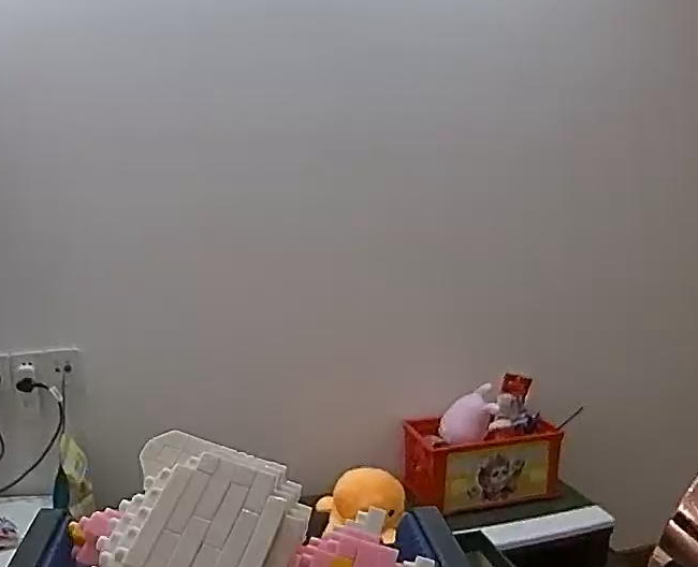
greater camera distance (the spot at 334,324, the spot at 55,560): the spot at 334,324
closer one (the spot at 503,25, the spot at 233,510): the spot at 233,510
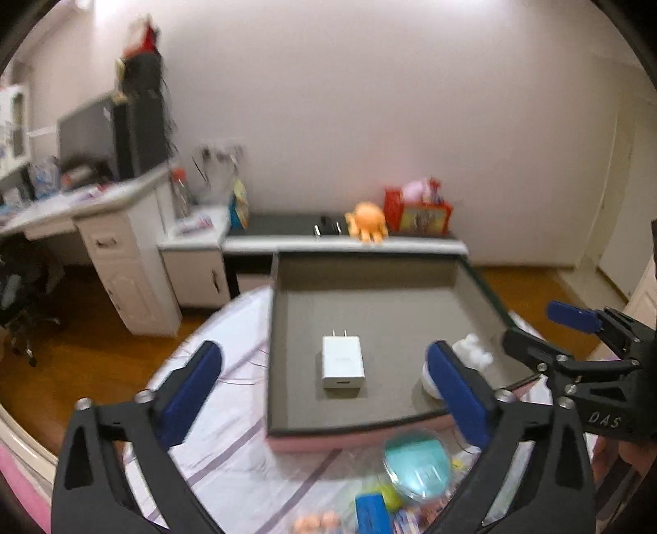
greater camera distance (the spot at 458,150, the spot at 240,313): the spot at 458,150
closer one (the spot at 436,192, the spot at 145,240): the spot at 145,240
